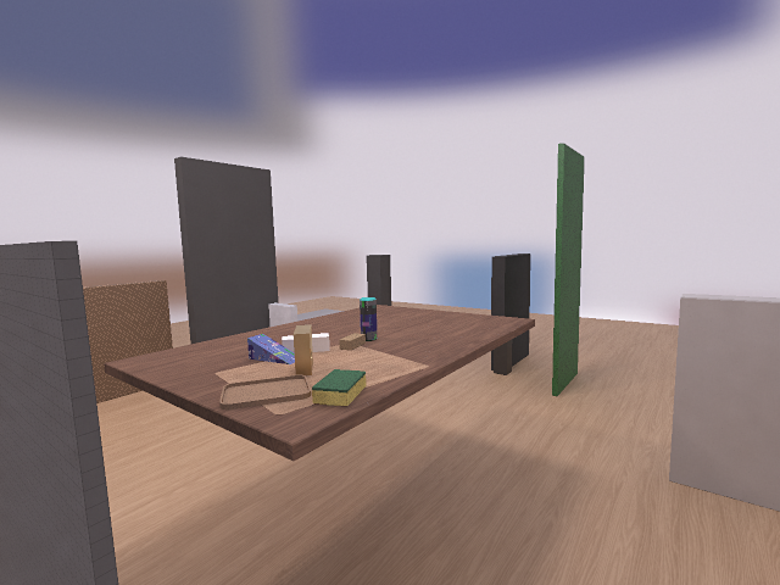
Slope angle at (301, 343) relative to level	90 deg
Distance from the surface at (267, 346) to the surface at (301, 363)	7.5 inches
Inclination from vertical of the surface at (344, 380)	89 deg
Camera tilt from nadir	83 deg
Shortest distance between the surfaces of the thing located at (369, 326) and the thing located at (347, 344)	1.0 inches
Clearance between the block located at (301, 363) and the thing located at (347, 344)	5.4 inches
